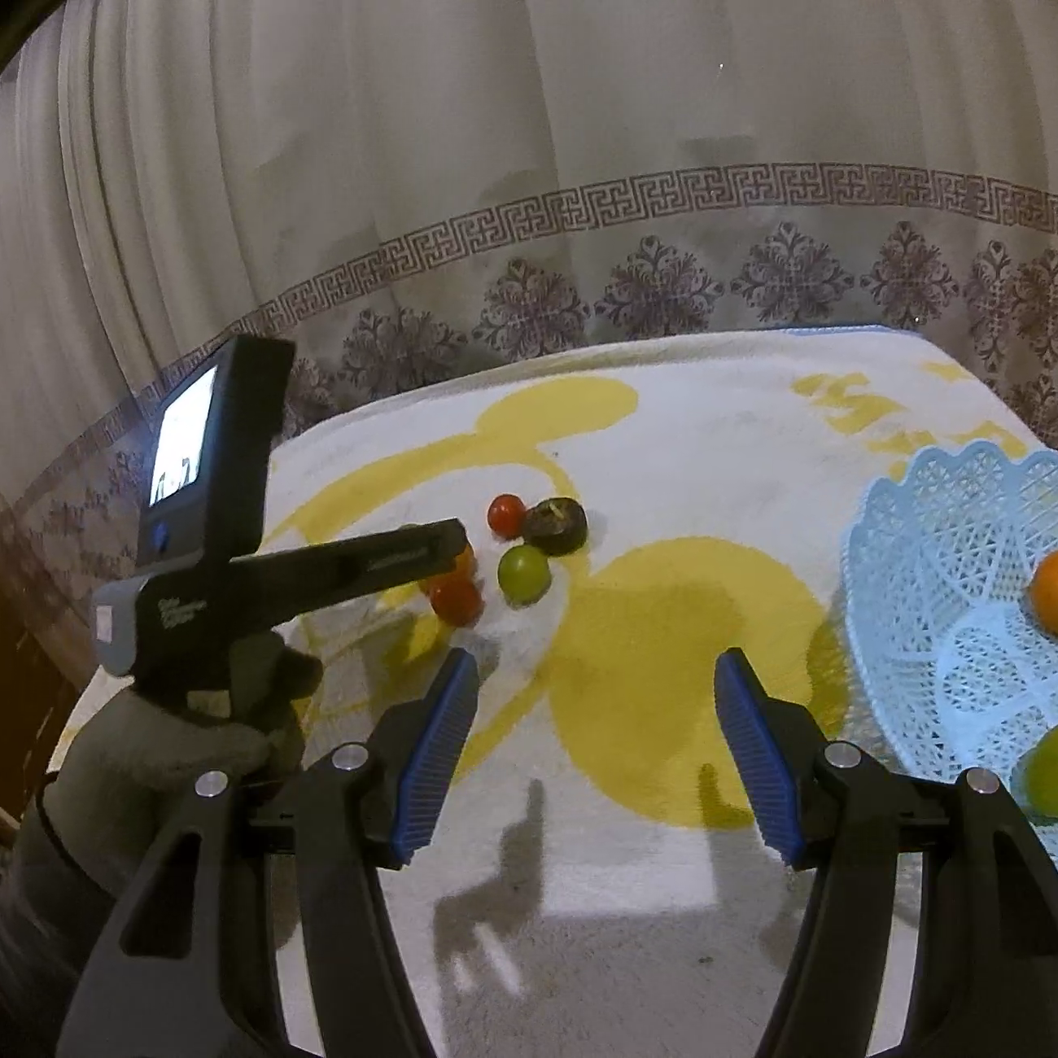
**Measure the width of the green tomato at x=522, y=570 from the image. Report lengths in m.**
About 0.028 m.

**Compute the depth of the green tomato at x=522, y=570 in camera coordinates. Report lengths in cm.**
About 26.2 cm.

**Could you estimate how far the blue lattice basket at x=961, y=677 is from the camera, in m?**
About 0.158 m.

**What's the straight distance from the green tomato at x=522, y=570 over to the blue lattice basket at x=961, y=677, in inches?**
About 8.6 in.

